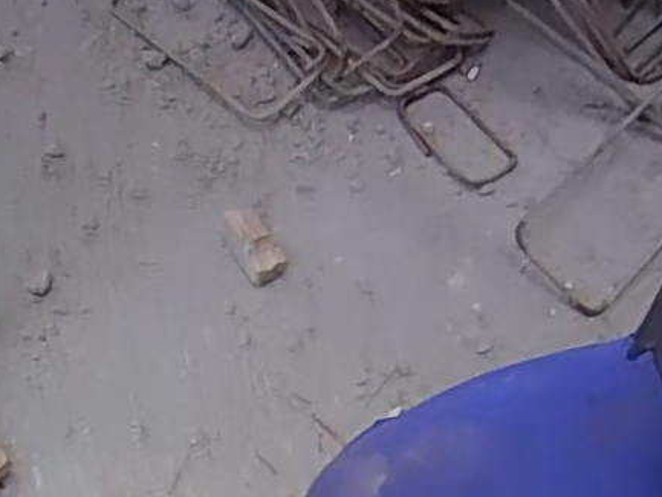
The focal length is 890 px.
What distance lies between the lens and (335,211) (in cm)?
94.8

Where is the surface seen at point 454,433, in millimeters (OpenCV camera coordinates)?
(72, 108, 526)

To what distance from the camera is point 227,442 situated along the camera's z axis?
0.804 meters

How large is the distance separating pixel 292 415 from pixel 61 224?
1.062 ft

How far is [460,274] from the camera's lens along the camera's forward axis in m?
0.897

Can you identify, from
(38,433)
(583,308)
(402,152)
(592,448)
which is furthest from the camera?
(402,152)

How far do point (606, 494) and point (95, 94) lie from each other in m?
0.749

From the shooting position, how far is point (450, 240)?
3.024ft

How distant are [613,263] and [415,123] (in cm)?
26.3

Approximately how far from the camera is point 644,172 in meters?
0.969

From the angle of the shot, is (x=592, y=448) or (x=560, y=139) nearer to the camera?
(x=592, y=448)

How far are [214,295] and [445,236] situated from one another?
24.4cm

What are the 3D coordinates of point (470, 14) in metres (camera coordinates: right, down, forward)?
(0.162, -0.274, 1.061)

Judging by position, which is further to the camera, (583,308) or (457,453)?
(583,308)

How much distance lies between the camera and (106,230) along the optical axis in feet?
3.012

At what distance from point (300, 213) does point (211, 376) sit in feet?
0.668

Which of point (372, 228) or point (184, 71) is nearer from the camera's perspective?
point (372, 228)

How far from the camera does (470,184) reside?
3.173 feet

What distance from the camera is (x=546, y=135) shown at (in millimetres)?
1001

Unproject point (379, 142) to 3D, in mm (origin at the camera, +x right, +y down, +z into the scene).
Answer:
(54, -117, 1001)

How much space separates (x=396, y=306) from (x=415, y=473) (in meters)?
0.362

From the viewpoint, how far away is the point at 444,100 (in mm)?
1025

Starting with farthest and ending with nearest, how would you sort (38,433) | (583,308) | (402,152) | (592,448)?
(402,152), (583,308), (38,433), (592,448)
